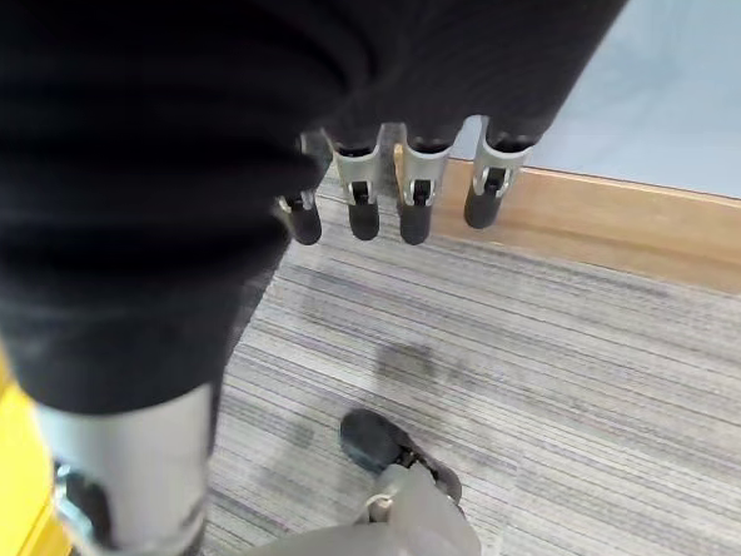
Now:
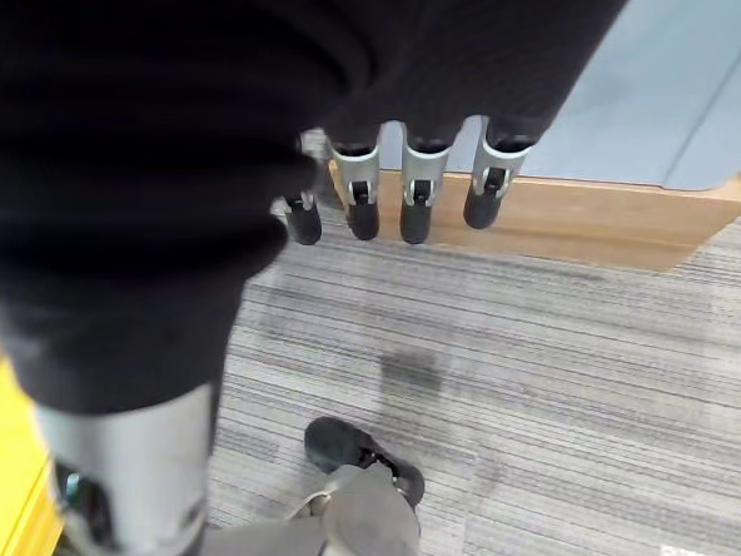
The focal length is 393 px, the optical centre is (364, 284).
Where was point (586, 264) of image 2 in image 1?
[651, 279]
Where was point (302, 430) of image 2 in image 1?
[337, 419]
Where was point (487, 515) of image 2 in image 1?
[526, 529]
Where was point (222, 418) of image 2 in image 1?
[256, 398]
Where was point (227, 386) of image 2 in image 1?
[265, 367]
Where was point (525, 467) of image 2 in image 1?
[569, 484]
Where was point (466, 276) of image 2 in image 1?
[518, 278]
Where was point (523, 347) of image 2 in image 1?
[577, 359]
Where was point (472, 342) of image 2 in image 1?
[522, 348]
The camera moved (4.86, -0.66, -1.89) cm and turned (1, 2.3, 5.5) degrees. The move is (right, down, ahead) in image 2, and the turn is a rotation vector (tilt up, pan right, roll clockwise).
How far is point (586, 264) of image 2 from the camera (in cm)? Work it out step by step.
In image 1: (651, 279)
Lens distortion: small
With the camera's turn undone = (651, 279) rotated by (-1, -2.3, -5.5) degrees = (626, 260)
Parallax in x = 626 - 586 = 40 px
Pixels from centre = 626 - 364 = 262 px
Depth = (focal length · move right - pixels from centre · move ahead) / parallax = (393 · 4.86 - 262 · (-1.89)) / 40 = (1909.98 - (-495.18)) / 40 = 2405.16 / 40 = 60.1 cm
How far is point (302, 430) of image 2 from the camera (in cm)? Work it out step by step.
In image 1: (337, 419)
Lens distortion: small
With the camera's turn undone = (337, 419) rotated by (-1, -2.3, -5.5) degrees = (334, 430)
Parallax in x = 334 - 302 = 32 px
Pixels from centre = 334 - 364 = -30 px
Depth = (focal length · move right - pixels from centre · move ahead) / parallax = (393 · 4.86 - (-30) · (-1.89)) / 32 = (1909.98 - 56.7) / 32 = 1853.28 / 32 = 57.9 cm
